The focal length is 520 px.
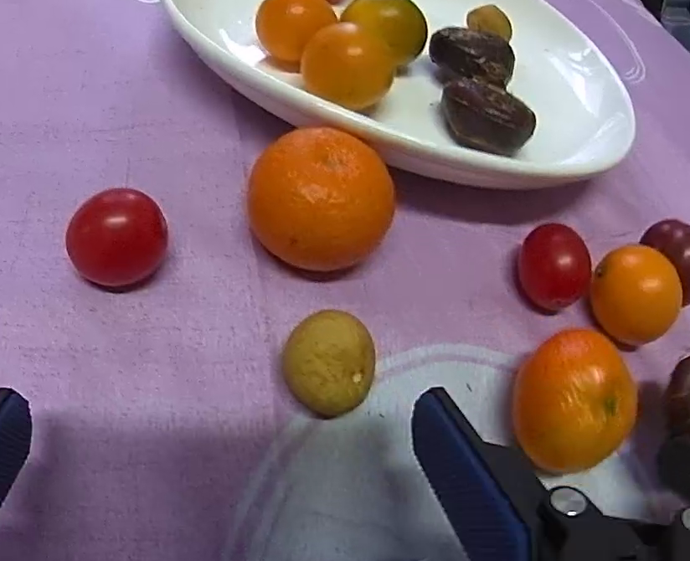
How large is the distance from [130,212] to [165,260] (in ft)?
0.083

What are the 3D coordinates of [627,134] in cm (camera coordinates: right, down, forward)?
(14.0, -6.6, 21.4)

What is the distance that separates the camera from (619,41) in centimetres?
36.1

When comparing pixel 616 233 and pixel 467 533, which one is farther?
pixel 616 233

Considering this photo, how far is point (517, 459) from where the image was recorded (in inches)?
3.67

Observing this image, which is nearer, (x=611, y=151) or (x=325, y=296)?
(x=325, y=296)

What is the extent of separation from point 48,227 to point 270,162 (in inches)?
3.05

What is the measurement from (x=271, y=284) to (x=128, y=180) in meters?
0.065

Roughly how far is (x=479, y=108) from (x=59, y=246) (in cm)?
16.6

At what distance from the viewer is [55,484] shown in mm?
109

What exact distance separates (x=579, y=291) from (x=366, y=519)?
0.108m

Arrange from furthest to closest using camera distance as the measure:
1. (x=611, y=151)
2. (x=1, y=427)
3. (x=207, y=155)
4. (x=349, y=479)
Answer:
1. (x=611, y=151)
2. (x=207, y=155)
3. (x=349, y=479)
4. (x=1, y=427)

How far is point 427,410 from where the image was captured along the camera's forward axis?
11.4cm

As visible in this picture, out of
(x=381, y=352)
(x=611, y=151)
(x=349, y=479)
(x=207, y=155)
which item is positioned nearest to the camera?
(x=349, y=479)

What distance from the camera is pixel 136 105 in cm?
19.0

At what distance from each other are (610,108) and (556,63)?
6.4 centimetres

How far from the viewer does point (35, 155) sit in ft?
0.535

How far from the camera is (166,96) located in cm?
19.6

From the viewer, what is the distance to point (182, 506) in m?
0.117

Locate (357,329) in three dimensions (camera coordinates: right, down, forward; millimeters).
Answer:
(3, 13, 136)

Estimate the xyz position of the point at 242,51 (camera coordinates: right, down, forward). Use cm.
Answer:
(-4.3, -10.5, 21.6)

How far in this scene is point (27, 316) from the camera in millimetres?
130

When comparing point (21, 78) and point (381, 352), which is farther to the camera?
point (21, 78)
